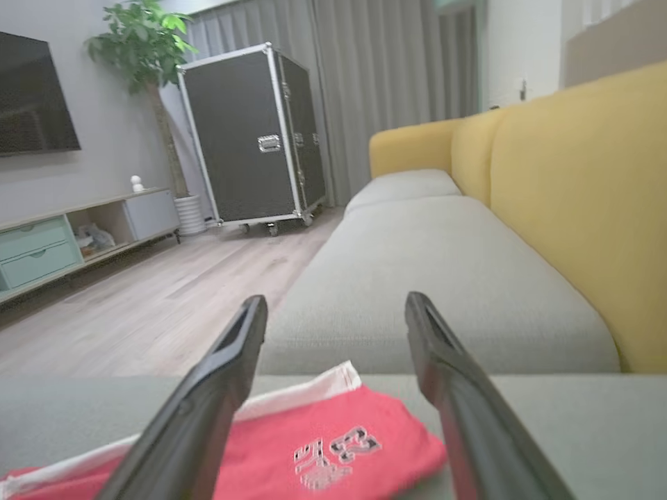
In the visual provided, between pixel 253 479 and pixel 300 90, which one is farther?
pixel 300 90

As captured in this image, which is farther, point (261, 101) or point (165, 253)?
point (165, 253)

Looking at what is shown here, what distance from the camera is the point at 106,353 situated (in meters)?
1.28

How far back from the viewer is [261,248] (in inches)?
94.53

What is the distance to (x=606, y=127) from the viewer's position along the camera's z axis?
551 mm

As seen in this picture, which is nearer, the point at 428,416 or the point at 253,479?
the point at 253,479

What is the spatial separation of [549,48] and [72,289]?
2927mm

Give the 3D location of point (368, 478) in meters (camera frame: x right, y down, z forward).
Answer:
(0.023, 0.150, 0.212)

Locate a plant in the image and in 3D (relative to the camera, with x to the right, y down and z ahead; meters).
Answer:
[144, 42], at (-1.457, -1.600, 2.707)

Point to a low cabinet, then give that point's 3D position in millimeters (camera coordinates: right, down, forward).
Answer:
[26, 257], at (-1638, 40, 1779)

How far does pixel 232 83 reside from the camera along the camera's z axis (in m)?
2.42

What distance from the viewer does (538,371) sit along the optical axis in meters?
0.46

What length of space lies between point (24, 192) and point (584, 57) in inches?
116.71

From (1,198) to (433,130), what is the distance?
9.079ft

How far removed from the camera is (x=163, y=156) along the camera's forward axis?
10.833 feet

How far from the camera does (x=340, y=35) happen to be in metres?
3.22

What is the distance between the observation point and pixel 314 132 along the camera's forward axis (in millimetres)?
3169

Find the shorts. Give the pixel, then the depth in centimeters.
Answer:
(331,445), 25.8 centimeters

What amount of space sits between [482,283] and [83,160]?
2927 mm

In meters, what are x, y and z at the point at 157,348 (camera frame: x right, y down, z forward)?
(-0.667, 0.372, 1.263)
